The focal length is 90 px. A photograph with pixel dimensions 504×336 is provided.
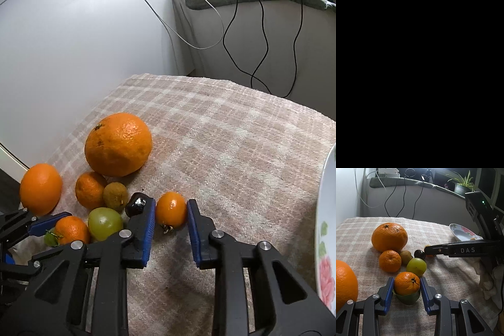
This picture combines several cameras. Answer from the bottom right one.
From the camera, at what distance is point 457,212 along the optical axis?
63.9 centimetres

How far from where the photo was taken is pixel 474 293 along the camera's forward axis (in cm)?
14.6

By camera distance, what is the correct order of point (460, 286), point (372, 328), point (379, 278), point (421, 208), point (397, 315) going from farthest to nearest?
point (421, 208), point (460, 286), point (379, 278), point (397, 315), point (372, 328)

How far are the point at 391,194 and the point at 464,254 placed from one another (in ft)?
1.771

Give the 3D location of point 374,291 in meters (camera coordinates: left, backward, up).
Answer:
(0.066, -0.106, -0.058)

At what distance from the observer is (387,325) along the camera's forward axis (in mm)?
75

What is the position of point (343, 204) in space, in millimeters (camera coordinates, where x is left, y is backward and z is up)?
(309, -220, 215)

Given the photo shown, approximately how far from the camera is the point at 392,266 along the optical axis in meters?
0.129

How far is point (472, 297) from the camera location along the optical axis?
137mm

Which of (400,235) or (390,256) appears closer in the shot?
(390,256)

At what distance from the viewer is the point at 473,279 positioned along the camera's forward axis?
0.582 feet

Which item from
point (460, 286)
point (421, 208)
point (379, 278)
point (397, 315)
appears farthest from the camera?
point (421, 208)

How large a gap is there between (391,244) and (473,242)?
0.128 meters

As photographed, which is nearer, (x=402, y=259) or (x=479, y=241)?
(x=479, y=241)

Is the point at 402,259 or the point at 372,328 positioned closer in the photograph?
the point at 372,328

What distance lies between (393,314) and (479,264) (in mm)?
162

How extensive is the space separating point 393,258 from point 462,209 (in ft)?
2.434

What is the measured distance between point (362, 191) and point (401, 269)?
1.887 ft

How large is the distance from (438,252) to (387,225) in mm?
106

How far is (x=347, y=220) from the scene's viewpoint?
0.237 metres

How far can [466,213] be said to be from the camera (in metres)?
0.652

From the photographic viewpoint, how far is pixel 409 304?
0.343 ft

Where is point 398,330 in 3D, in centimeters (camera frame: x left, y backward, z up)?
(2.2, -7.5, -9.8)
